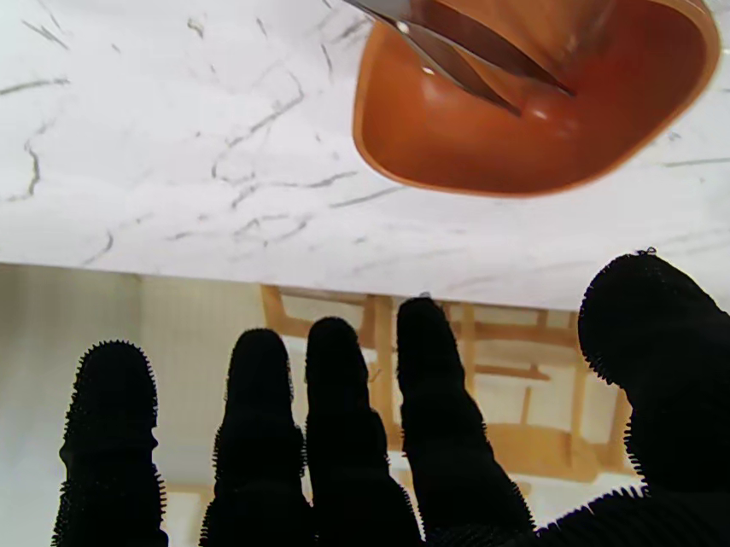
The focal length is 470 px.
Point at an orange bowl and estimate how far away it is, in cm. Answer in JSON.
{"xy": [438, 139], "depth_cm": 17.7}
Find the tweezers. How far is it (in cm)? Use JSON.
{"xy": [476, 39], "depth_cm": 14.4}
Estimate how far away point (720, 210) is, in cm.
25.6
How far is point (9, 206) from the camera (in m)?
0.33
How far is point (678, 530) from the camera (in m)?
0.04
